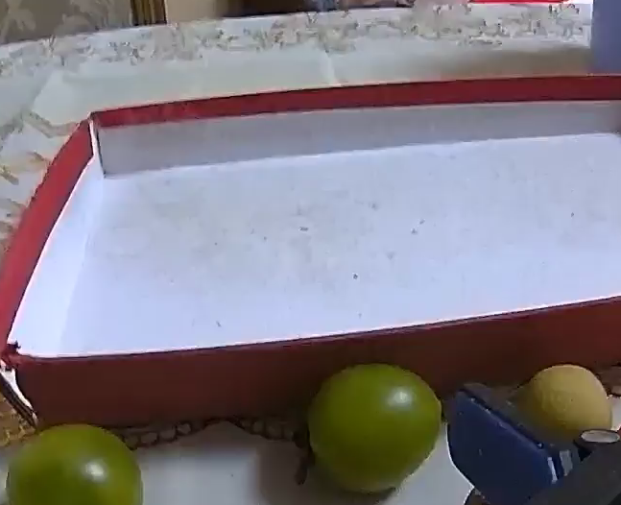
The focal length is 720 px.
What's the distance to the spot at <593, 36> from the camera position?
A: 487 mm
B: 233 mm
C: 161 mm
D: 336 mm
A: 487 mm
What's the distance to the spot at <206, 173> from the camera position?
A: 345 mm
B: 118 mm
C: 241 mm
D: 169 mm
A: 345 mm
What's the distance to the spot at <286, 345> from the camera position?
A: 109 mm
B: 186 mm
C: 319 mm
B: 186 mm
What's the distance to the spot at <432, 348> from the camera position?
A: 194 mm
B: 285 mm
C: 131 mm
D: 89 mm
A: 194 mm
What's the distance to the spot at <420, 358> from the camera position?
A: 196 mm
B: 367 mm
A: 196 mm
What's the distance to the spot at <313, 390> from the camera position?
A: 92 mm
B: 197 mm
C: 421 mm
B: 197 mm
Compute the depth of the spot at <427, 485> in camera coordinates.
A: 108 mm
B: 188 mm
B: 188 mm
